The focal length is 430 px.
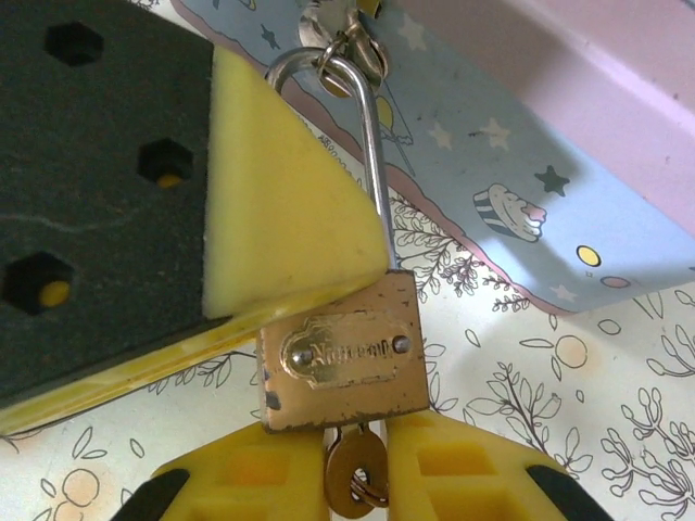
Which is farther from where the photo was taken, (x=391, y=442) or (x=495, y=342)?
(x=495, y=342)

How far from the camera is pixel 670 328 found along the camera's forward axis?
0.392 feet

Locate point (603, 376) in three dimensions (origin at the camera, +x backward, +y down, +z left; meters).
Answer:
(-0.115, 0.032, -0.069)

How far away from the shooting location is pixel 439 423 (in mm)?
78

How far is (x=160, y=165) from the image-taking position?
48 mm

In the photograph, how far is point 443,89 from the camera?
8.4 cm

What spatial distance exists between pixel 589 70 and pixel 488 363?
78 millimetres

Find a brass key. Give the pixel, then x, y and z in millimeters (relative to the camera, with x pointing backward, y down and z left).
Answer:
(356, 478), at (-74, 38, -1)

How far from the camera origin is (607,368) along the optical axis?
0.379ft

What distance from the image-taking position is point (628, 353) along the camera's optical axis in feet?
0.38

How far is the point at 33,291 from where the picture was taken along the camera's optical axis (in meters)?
0.04

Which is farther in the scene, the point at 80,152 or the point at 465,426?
the point at 465,426

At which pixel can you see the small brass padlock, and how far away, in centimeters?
[342, 353], 7.0 centimeters

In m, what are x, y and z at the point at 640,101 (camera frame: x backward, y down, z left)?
(-0.056, -0.021, -0.039)

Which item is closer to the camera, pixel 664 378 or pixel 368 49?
pixel 368 49

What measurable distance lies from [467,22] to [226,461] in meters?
0.08

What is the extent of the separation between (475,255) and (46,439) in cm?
12.2

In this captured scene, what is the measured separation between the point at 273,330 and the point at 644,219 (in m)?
0.07

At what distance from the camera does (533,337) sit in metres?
0.12
